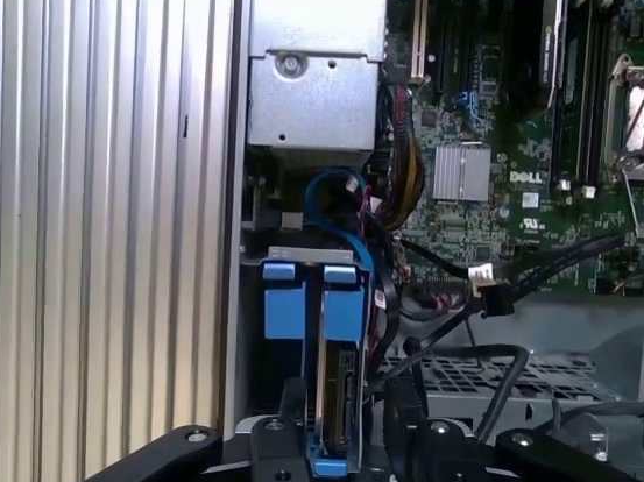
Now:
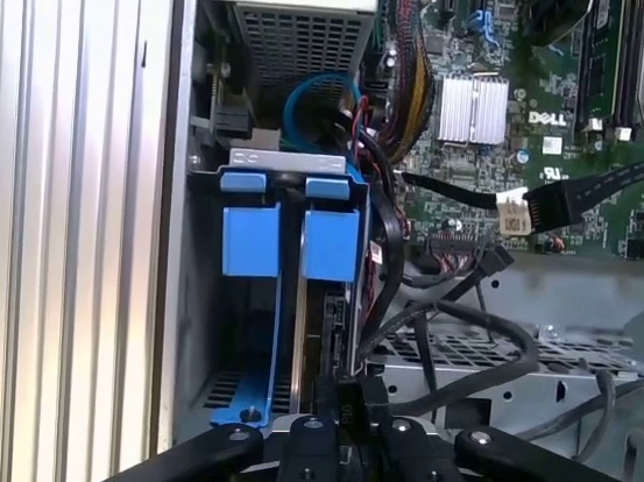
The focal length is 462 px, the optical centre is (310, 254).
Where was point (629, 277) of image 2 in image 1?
[599, 308]
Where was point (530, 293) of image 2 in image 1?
[515, 322]
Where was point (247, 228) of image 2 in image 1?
[282, 304]
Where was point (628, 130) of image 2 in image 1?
[592, 189]
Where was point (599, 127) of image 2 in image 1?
[567, 187]
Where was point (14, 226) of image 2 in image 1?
[83, 273]
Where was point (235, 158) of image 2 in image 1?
[272, 254]
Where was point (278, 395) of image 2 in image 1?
[308, 421]
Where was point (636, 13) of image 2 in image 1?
[599, 88]
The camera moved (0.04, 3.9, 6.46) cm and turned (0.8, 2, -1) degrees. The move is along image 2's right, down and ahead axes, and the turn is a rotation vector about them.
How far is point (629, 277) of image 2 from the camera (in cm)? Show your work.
In image 1: (599, 308)
Lens distortion: small
With the camera's turn undone = (599, 308) rotated by (-0.8, -2, 1) degrees = (577, 318)
Disparity in x = 577 − 629 = -52 px
Pixels from centre = 577 − 310 = 267 px
Depth = (focal length × move right − pixels from centre × move ahead) ÷ disparity = (462 × 0.04 − 267 × 6.46) ÷ (-52) = (18.48 − 1724.82) ÷ (-52) = -1706.34 ÷ (-52) = 32.8 cm
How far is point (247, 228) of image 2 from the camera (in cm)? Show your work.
In image 1: (282, 304)
Lens distortion: small
With the camera's turn undone = (282, 304) rotated by (-0.8, -2, 1) degrees = (265, 310)
Disparity in y = 310 − 228 = 82 px
Pixels from centre = 310 − 254 = 56 px
Depth = (focal length × move down − pixels from centre × move ahead) ÷ disparity = (462 × 3.9 − 56 × 6.46) ÷ 82 = (1801.8 − 361.76) ÷ 82 = 1440.04 ÷ 82 = 17.6 cm
